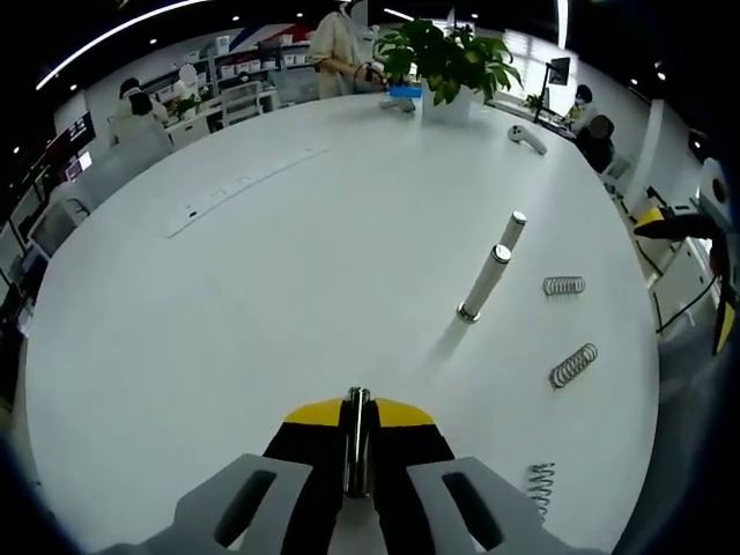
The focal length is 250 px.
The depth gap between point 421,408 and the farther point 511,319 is 0.034 m.
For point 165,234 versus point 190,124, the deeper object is point 190,124.
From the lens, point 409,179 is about 0.286 m away.
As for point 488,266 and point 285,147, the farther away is point 285,147.
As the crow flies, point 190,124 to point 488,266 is 2.974 m.
